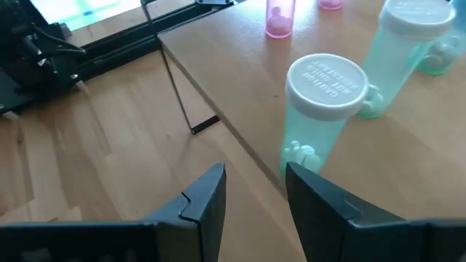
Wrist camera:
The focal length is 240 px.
If I push the cap seen at x=328, y=82 from its right side, will it move toward the centre or away from the centre of the photo? -> Toward the centre.
If the arm drove the camera straight at either of the pink bottle seen at x=279, y=17 or the cap seen at x=328, y=82 at the same speed, which would leave less time to stop before impact? -> The cap.
Would a student be correct in claiming the camera is closer to the cap seen at x=328, y=82 than to the pink bottle seen at x=279, y=17? -> Yes.
